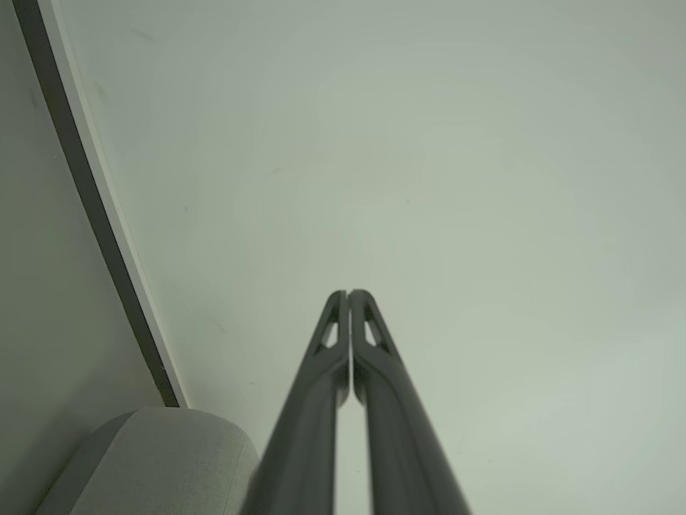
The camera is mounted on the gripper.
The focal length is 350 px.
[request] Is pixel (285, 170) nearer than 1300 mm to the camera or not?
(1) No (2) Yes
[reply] 2
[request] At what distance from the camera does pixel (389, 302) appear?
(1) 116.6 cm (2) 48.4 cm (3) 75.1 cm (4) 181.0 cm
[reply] 3
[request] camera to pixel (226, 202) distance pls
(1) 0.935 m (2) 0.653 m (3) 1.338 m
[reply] 2
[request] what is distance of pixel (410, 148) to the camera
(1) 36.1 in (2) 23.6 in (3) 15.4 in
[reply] 2
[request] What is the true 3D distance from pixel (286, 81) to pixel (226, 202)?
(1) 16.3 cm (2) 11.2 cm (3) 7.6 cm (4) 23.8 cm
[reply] 4
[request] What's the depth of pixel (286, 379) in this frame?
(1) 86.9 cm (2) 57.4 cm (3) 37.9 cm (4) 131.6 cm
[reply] 1
